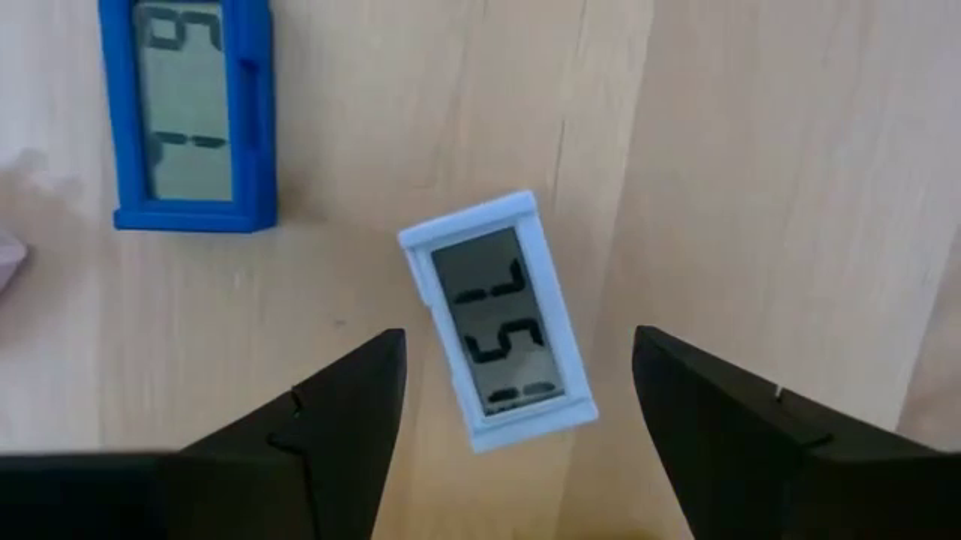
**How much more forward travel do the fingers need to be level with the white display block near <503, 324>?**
1.6 cm

